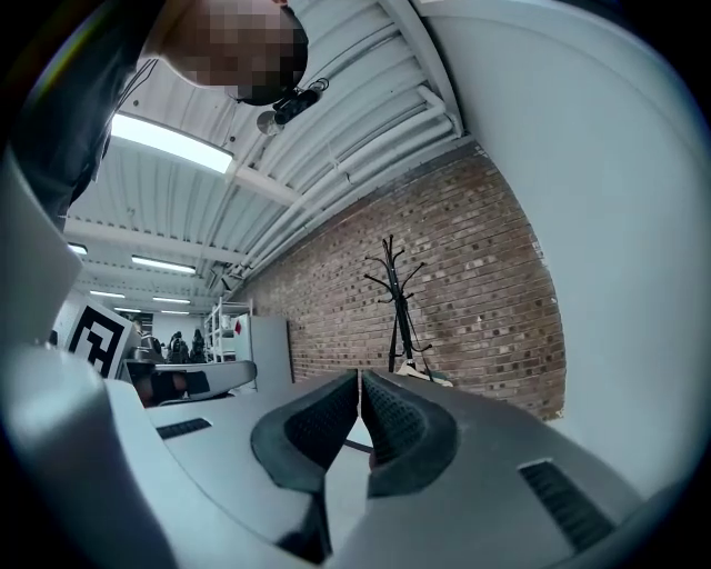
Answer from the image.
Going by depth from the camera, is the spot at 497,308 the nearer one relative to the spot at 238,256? Yes
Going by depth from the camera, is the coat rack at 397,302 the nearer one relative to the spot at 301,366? Yes
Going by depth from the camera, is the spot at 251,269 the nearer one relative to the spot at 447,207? No
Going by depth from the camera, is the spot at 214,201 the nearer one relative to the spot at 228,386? No
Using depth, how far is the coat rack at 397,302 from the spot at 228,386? Approximately 0.92 m
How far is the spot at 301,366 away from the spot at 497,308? Approximately 2.07 m
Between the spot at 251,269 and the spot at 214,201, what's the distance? Approximately 1.34 m
